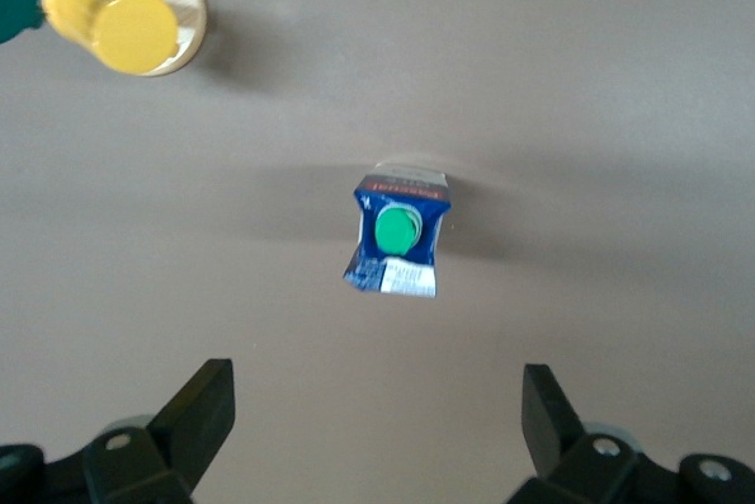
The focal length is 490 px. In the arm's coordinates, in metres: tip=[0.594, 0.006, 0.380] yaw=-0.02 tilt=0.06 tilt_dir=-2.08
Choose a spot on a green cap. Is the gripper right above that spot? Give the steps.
Green cap: at (399, 225)
Spot straight below the gripper: (403, 254)
Gap right in the image: about -0.002 m
Gap up in the image: about 0.022 m
Image right, in the arm's axes = (cos(yaw), sin(yaw)) = (cos(-0.02), sin(-0.02)) = (1.000, -0.020)
Image up, in the arm's axes = (-sin(yaw), cos(yaw)) = (0.020, 1.000)
Move = gap right * image right + gap up * image up = -0.002 * (1.000, -0.020) + 0.022 * (0.020, 1.000) = (-0.002, 0.022) m
Target = tip + move = (0.594, 0.006) + (-0.002, 0.022) = (0.592, 0.028) m
Distance to move = sqrt((-0.002)^2 + 0.022^2) = 0.022 m
Lined up (within 0.02 m)? 0.022 >= 0.02, so no
